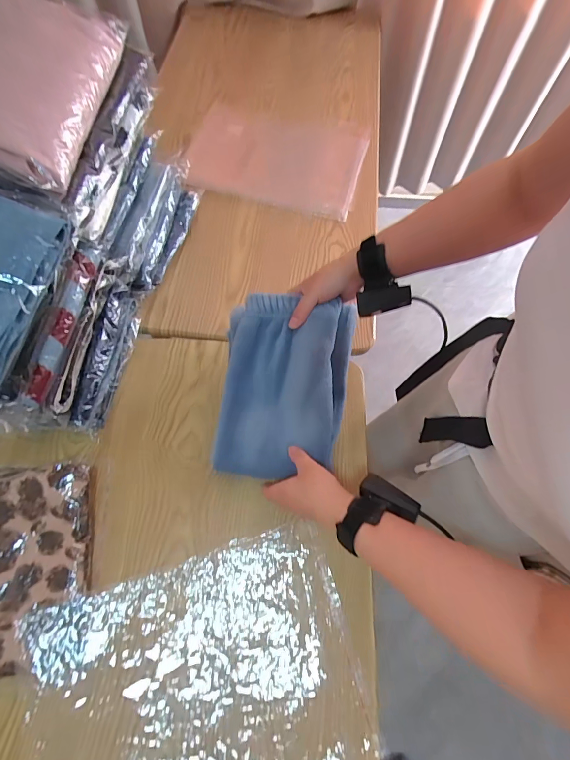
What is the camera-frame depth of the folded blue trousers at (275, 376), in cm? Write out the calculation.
Edges: (296, 295), (273, 481)
Physical span parallel to the image plane ≈ 26.8 cm
Apparent span = sqrt((296 - 273)^2 + (481 - 295)^2) = 187 px
Focal length ≈ 360 px
Distance from the camera = focal length * physical span / apparent span = 360 * 26.8 / 187 = 51.6 cm
